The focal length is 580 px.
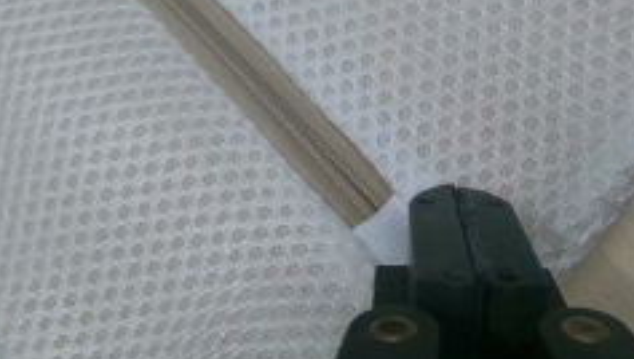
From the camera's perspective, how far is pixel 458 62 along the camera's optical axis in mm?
116

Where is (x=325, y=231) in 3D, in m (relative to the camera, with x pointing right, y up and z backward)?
(0.002, -0.009, -0.103)

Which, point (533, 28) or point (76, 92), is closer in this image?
point (533, 28)

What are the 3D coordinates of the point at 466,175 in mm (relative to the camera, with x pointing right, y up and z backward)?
(26, 1, -98)

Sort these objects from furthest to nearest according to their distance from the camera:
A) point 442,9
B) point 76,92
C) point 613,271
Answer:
point 76,92 > point 442,9 > point 613,271

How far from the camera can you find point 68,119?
0.14 meters

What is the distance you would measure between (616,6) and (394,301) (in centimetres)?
7.6

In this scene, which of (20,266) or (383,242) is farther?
(20,266)

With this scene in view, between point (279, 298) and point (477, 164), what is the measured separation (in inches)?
1.63

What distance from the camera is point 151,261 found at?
11.4 centimetres

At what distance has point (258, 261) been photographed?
10.6 centimetres

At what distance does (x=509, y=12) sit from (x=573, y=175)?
0.04 metres

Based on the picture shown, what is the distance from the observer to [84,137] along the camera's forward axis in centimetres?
12.7

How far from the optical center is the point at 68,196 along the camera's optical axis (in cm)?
12.4

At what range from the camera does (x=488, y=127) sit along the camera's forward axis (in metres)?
0.10

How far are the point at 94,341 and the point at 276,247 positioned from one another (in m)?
0.04

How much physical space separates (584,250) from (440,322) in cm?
3.6

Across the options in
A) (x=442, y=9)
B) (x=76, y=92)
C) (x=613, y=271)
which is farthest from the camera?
(x=76, y=92)

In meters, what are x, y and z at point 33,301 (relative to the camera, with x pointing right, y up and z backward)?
(-0.055, -0.024, -0.122)

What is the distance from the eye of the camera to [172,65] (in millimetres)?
138

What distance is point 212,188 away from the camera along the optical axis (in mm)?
112

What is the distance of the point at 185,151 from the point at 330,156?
0.03 m
